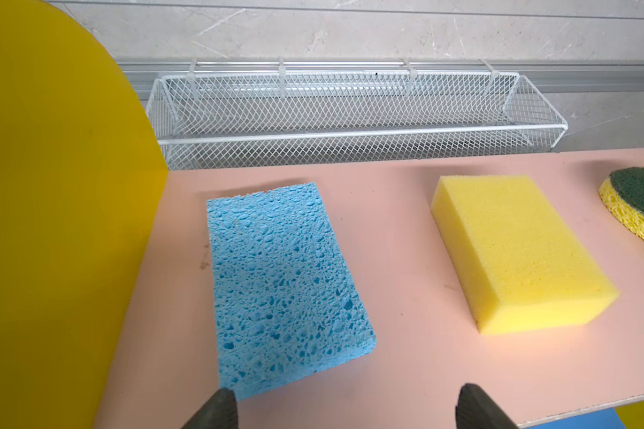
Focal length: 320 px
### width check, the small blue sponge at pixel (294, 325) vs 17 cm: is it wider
Nope

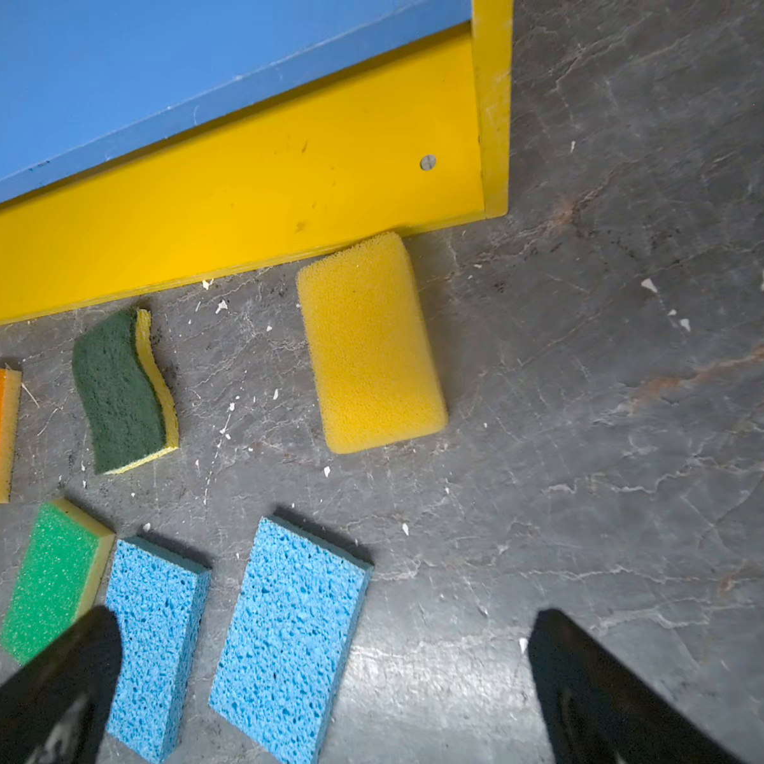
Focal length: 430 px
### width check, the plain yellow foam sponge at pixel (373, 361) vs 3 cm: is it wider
Yep

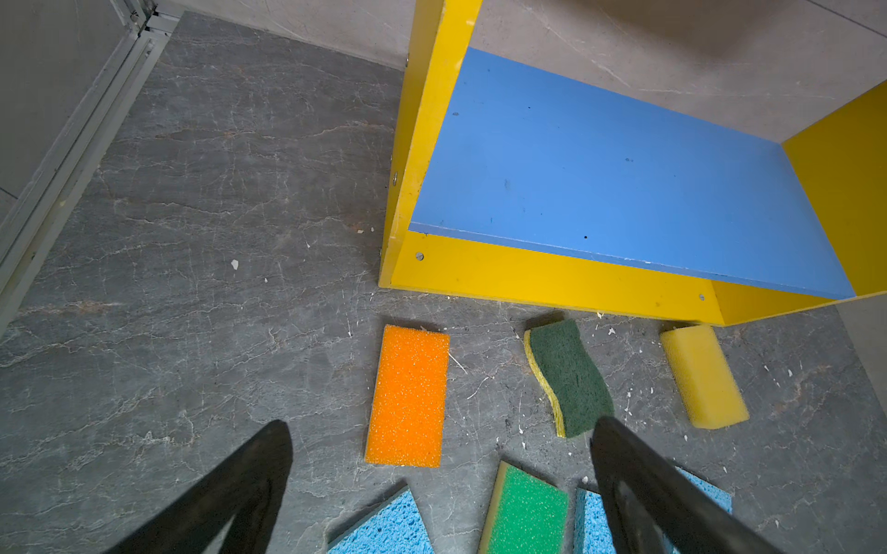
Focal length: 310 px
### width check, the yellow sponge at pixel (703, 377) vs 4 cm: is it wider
Yep

